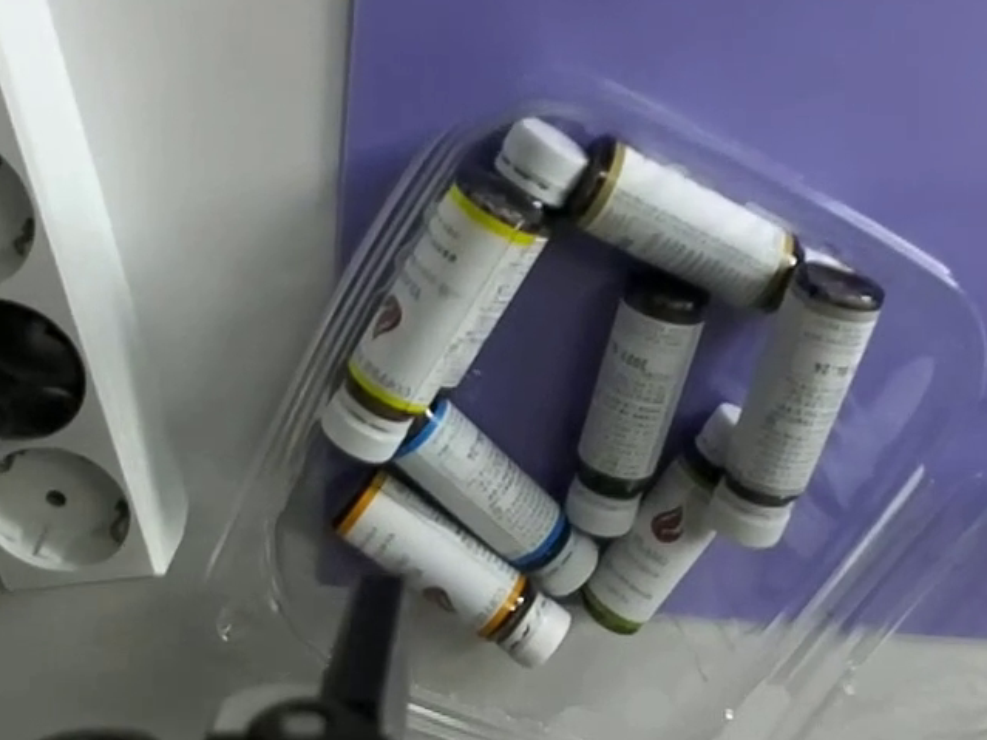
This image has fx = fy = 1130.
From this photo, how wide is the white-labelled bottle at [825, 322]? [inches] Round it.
1 in

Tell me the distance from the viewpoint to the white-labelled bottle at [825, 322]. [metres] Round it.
0.29 m

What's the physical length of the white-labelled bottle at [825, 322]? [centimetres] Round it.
8 cm

